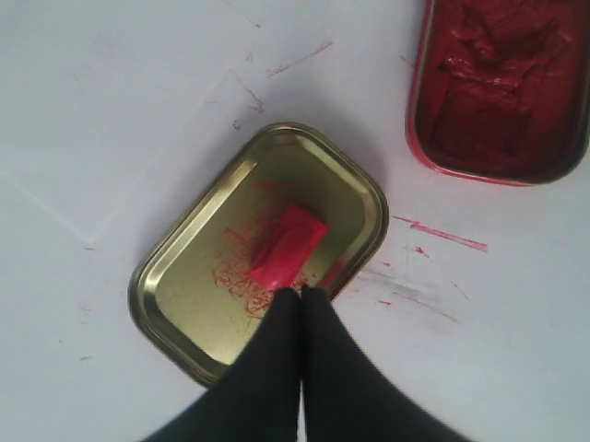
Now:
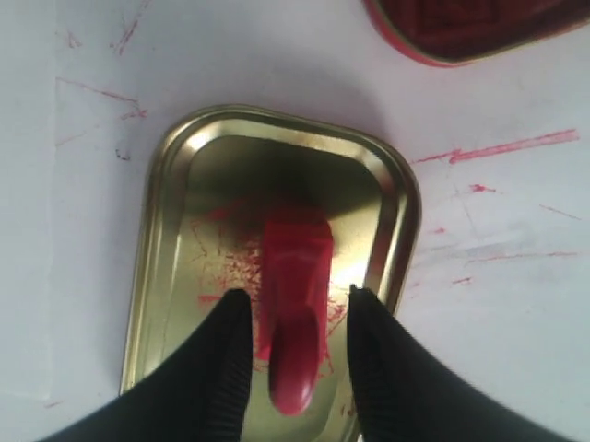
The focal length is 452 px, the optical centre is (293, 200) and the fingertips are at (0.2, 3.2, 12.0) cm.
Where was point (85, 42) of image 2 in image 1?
[255, 62]
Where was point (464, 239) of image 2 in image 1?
[398, 277]
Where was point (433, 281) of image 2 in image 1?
[368, 294]
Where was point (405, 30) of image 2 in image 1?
[421, 140]
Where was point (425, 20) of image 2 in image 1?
[432, 141]
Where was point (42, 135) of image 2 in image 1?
[201, 92]
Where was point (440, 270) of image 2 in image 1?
[375, 289]
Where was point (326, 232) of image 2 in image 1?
[322, 225]
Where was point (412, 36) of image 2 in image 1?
[424, 145]
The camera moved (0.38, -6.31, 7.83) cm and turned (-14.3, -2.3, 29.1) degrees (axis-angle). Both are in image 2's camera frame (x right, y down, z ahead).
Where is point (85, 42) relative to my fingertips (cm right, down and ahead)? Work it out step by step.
In image 1: (255, 62)
Lens distortion: small
Without the rotation = (255, 62) rotated by (14.3, 2.3, -29.1) degrees = (171, -31)
Parallax in x = 171 - 85 = 86 px
Pixels from centre = 171 - 293 = -122 px
Depth = (focal length × move right - pixels from centre × move ahead) / parallax = (452 × 0.38 - (-122) × 7.83) / 86 = (171.76 - (-955.26)) / 86 = 1127.02 / 86 = 13.1 cm
Right of the camera = (x - centre x) × depth / focal length = (85 - 293) × 13.1 / 452 = -6.0 cm
Down from the camera = (y - centre y) × depth / focal length = (42 - 200) × 13.1 / 452 = -4.6 cm
Offset = (right, down, depth) - fingertips = (-6.0, -4.6, 13.1) - (0.2, 3.2, 12.0) = (-6.2, -7.8, 1.1) cm
Between the fingers? no
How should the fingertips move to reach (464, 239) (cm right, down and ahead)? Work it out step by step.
In image 1: (398, 277)
Lens distortion: small
Without the rotation = (398, 277) rotated by (14.3, 2.3, -29.1) degrees = (413, 102)
Parallax in y = 102 - 239 = -137 px
Pixels from centre = 102 - 200 = -98 px
Depth = (focal length × move down - pixels from centre × move ahead) / parallax = (452 × (-6.31) - (-98) × 7.83) / (-137) = (-2852.12 - (-767.34)) / (-137) = -2084.78 / (-137) = 15.2 cm
Right of the camera = (x - centre x) × depth / focal length = (464 - 293) × 15.2 / 452 = 5.8 cm
Down from the camera = (y - centre y) × depth / focal length = (239 - 200) × 15.2 / 452 = 1.3 cm
Offset = (right, down, depth) - fingertips = (5.8, 1.3, 15.2) - (0.2, 3.2, 12.0) = (5.6, -1.9, 3.2) cm
Between the fingers? no
